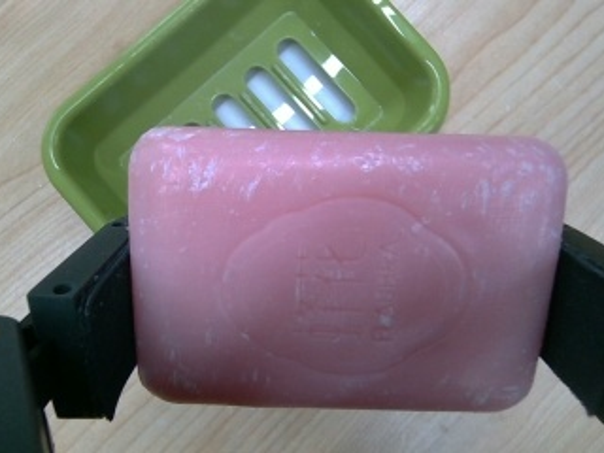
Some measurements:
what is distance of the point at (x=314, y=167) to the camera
Approximately 6.6 cm.

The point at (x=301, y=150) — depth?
Depth: 6.7 cm.

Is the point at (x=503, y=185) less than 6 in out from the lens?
Yes.

